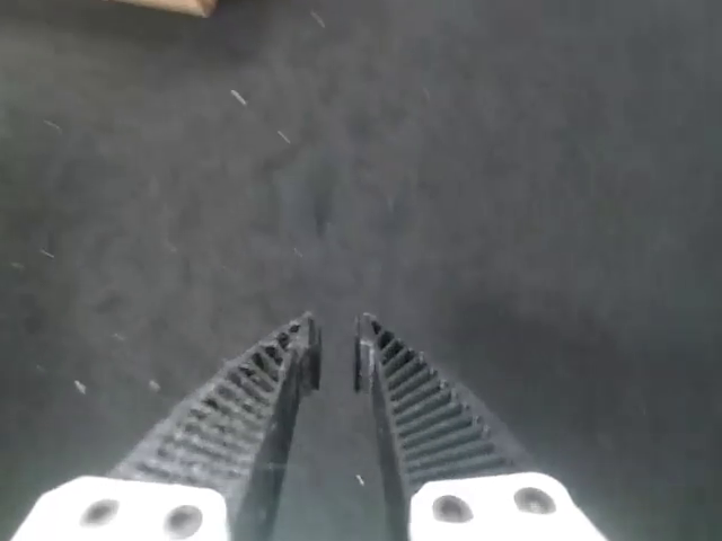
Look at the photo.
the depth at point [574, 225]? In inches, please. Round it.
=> The depth is 7 inches.
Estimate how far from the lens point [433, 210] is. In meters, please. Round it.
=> 0.19 meters.
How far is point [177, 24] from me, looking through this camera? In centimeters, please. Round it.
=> 22 centimeters, roughly.
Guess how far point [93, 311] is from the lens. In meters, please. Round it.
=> That's 0.20 meters.
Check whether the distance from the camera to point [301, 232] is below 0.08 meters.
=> No
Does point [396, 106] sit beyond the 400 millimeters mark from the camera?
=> No
